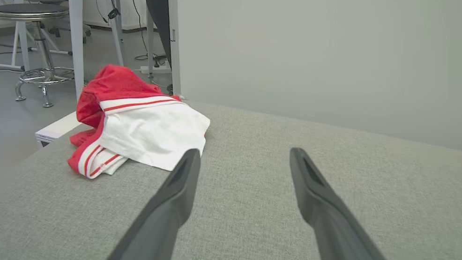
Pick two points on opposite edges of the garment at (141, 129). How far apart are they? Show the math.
Actual size ≈ 18.1 cm
Opposite edges: (77, 116), (204, 143)
Size in the image = √((204 - 77)² + (143 - 116)²) = 130 px
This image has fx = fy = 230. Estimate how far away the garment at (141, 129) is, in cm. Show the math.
Depth = focal length × actual size / size in the image = 230 × 18.1 / 130 = 32.0 cm
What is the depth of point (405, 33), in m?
0.528
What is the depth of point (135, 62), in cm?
185.7
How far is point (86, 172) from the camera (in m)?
0.272
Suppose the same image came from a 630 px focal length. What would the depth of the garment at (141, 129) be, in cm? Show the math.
Depth = focal length × actual size / size in the image = 630 × 18.1 / 130 = 87.7 cm
